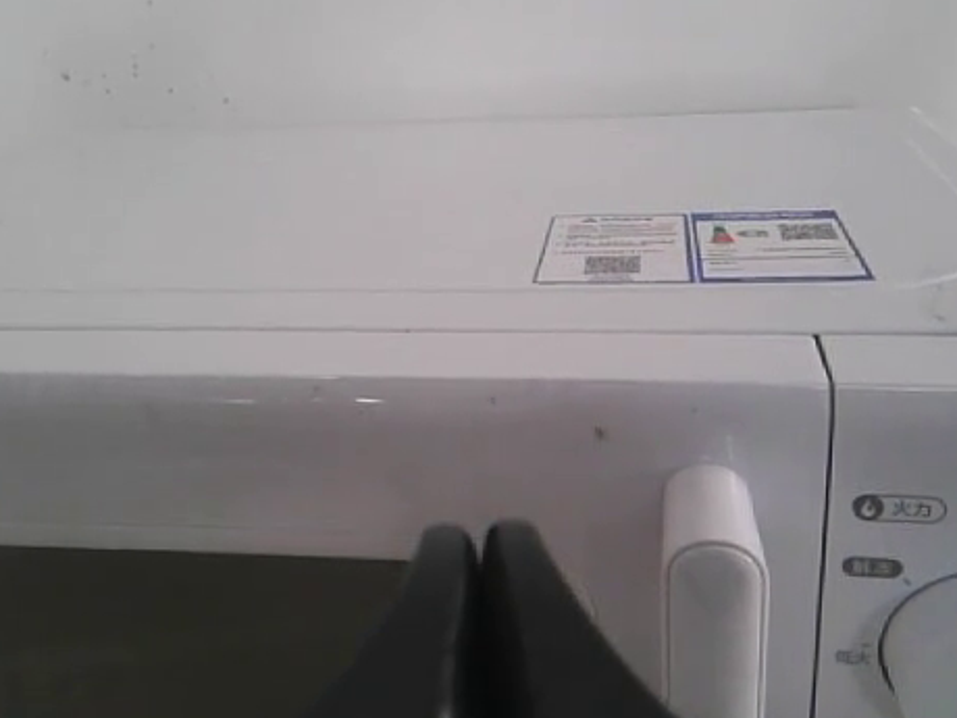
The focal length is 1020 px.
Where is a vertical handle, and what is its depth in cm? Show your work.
Pixel: (712, 585)
Opposite edges: (664, 623), (764, 623)
Size in pixels = 764 - 664 = 100 px
Physical size: about 2.1 cm
Distance = focal length * physical size / size in pixels = 1020 * 2.1 / 100 = 21.4 cm
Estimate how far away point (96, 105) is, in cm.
57.5
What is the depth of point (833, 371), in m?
0.235
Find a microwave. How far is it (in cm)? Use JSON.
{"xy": [810, 406], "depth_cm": 22.9}
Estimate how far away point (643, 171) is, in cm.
41.6
